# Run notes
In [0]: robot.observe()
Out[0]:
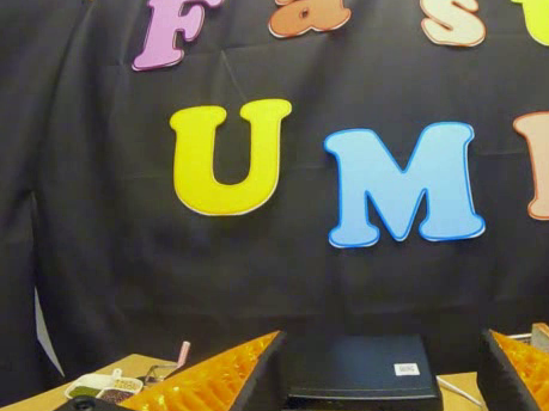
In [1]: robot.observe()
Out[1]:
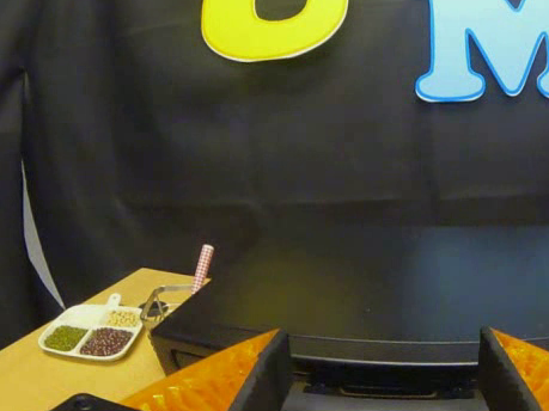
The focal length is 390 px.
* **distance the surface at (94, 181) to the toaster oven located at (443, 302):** 77.9 centimetres
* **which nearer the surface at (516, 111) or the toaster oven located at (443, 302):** the toaster oven located at (443, 302)
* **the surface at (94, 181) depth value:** 78.9 centimetres
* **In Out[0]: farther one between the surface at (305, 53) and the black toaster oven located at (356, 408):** the surface at (305, 53)
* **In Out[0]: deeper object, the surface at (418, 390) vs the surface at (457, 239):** the surface at (457, 239)
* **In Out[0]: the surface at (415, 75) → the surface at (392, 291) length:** 58.3 centimetres
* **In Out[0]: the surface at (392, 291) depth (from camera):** 79.7 centimetres
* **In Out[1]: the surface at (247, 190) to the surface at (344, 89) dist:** 25.6 centimetres
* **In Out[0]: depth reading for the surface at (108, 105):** 103.8 centimetres
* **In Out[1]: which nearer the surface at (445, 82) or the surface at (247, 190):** the surface at (445, 82)
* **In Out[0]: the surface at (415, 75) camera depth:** 82.9 centimetres
